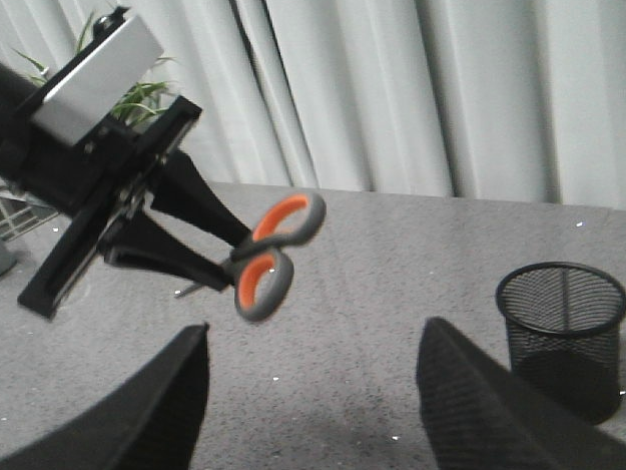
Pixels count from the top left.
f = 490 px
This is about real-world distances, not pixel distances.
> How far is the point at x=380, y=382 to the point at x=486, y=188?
0.370 m
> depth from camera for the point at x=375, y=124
0.789 m
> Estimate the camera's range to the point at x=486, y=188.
0.711 m
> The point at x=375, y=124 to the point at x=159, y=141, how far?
0.533 m
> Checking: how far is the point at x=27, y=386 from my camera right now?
0.633 m
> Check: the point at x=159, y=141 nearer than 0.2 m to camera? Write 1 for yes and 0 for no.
0
